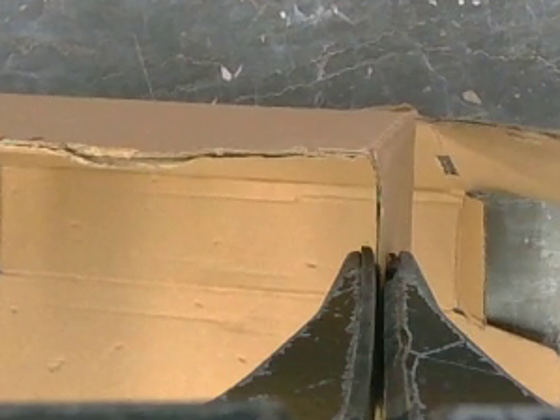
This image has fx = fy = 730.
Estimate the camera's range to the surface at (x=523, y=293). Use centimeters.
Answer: 34.5 centimetres
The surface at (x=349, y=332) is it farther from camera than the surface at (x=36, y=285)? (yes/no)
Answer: No
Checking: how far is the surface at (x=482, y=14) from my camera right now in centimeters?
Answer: 34.1 centimetres
